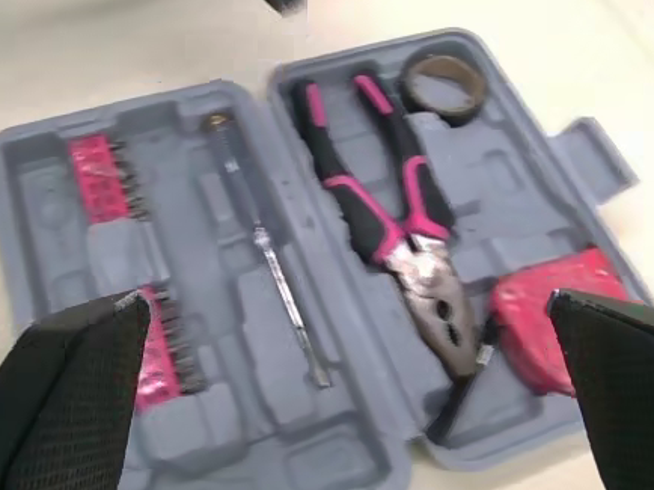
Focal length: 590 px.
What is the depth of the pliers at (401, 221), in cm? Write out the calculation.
Real size ~ 4.8 cm
Edge pixels: (351, 246), (445, 200)
Size in the image = sqrt((445 - 351)**2 + (246 - 200)**2) = 105 px
Distance = focal length * real size / size in the image = 590 * 4.8 / 105 = 27.0 cm
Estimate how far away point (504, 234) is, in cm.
26.5
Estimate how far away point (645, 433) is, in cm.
7.5
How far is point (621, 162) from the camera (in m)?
0.258
